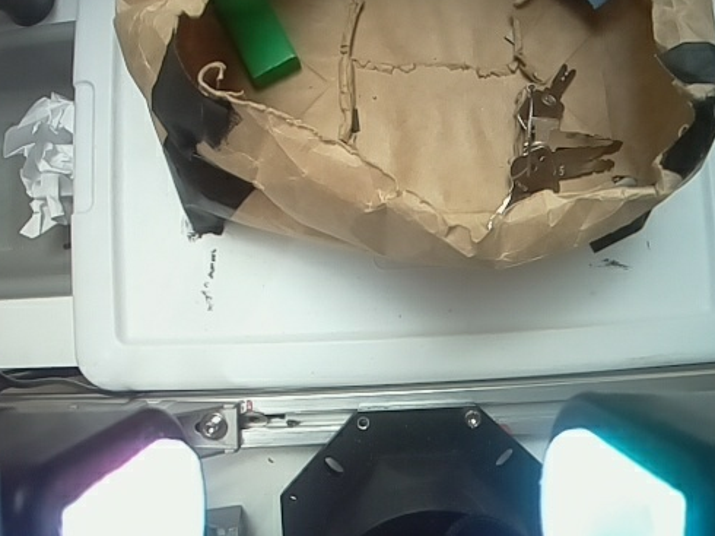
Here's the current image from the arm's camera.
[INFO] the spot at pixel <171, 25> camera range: 17.3cm.
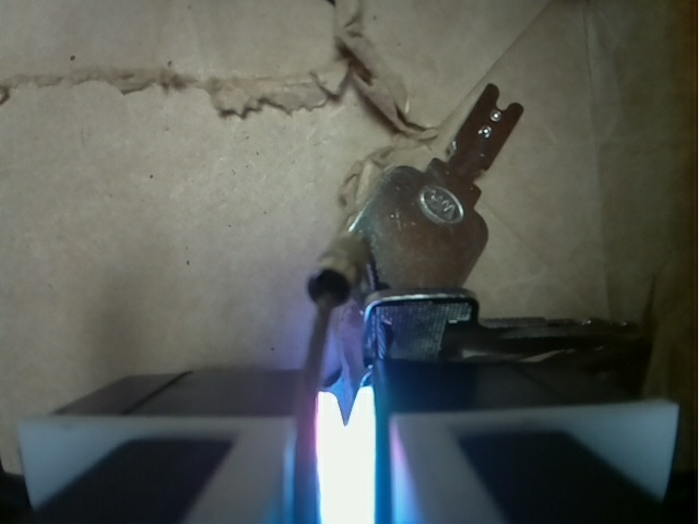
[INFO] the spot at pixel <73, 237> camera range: 6.1cm.
